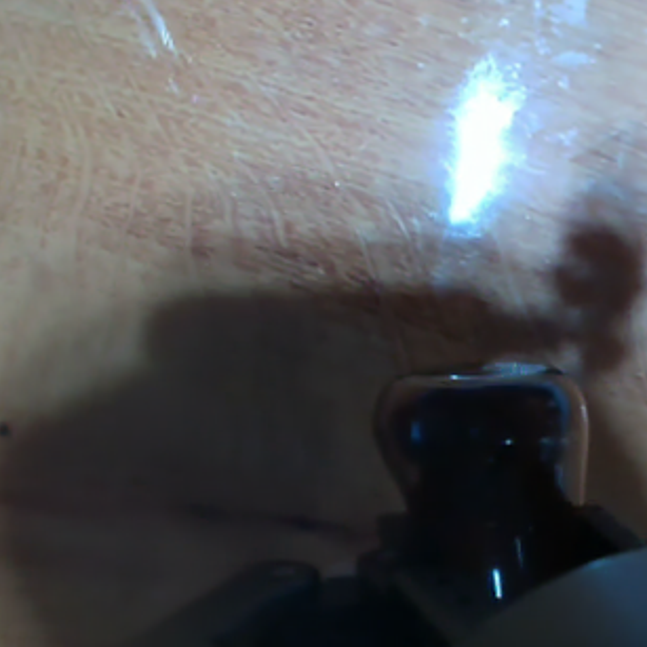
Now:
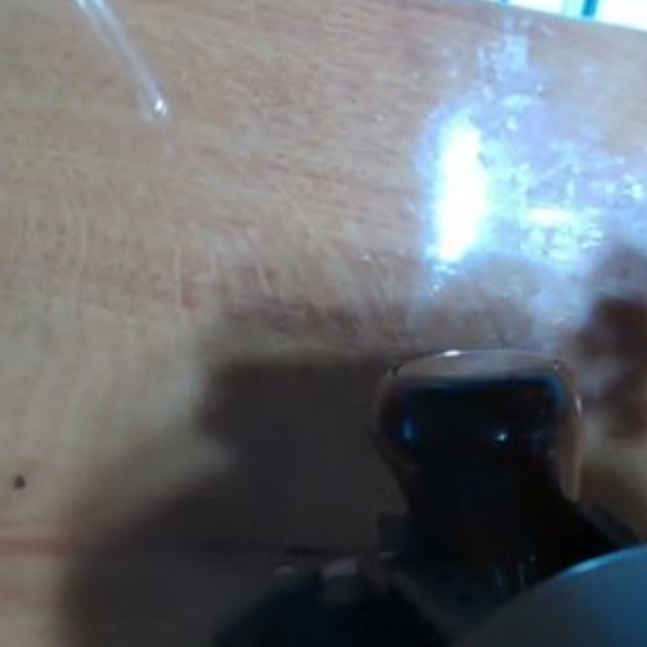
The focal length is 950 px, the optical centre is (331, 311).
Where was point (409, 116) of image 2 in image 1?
[453, 66]
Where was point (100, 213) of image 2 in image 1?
[106, 146]
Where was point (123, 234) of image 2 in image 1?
[131, 171]
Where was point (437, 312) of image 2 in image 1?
[466, 282]
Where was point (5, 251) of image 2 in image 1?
out of view
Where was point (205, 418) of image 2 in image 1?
[206, 375]
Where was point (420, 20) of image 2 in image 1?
out of view
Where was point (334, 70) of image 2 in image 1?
[375, 8]
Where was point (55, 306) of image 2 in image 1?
[52, 244]
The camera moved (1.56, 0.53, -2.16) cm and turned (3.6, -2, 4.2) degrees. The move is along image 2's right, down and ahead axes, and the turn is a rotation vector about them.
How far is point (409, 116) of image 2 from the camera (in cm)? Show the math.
Same point in image 1: (453, 66)
Lens distortion: small
Without the rotation = (453, 66) rotated by (-3.6, 2, -4.2) degrees = (469, 118)
Shift in x = 469 − 409 = 60 px
Pixels from centre = 469 − 331 = 138 px
Depth = (focal length × move right − pixels from centre × move ahead) ÷ shift = (950 × 1.56 − 138 × (-2.16)) ÷ 60 = (1482 − (-298.08)) ÷ 60 = 1780.08 ÷ 60 = 29.7 cm
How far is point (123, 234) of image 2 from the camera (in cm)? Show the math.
Same point in image 1: (131, 171)
Lens distortion: small
Without the rotation = (131, 171) rotated by (-3.6, 2, -4.2) degrees = (159, 246)
Shift in x = 159 − 123 = 36 px
Pixels from centre = 159 − 331 = -172 px
Depth = (focal length × move right − pixels from centre × move ahead) ÷ shift = (950 × 1.56 − (-172) × (-2.16)) ÷ 36 = (1482 − 371.52) ÷ 36 = 1110.48 ÷ 36 = 30.8 cm
